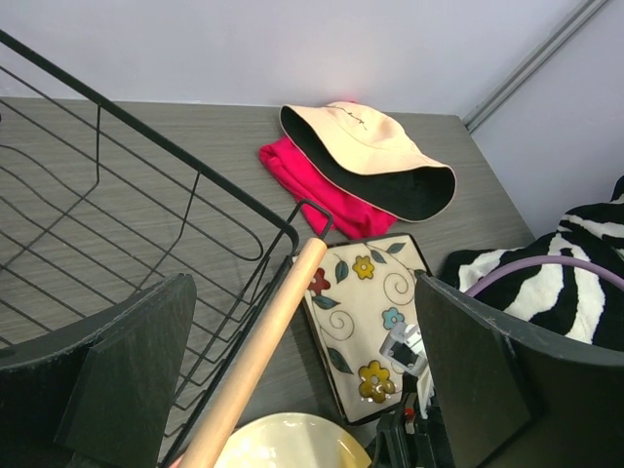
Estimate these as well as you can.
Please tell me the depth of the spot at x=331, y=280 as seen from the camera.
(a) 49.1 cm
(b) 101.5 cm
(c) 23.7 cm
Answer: (a)
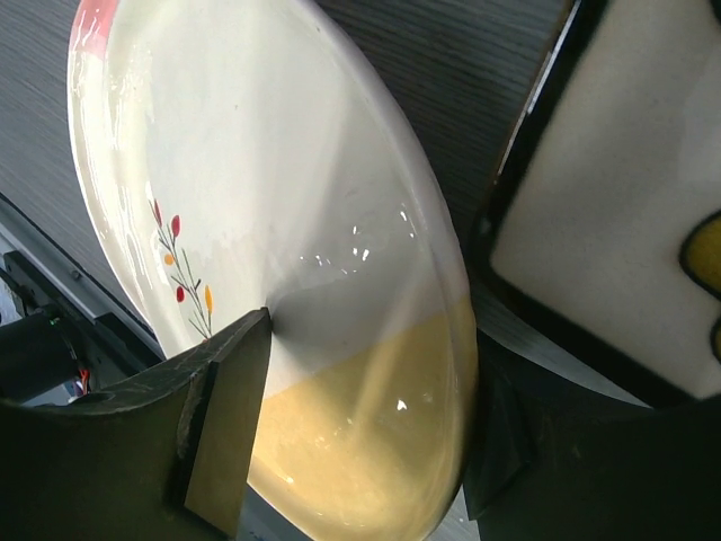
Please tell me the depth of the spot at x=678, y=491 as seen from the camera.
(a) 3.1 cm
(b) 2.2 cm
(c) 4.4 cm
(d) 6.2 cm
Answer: (c)
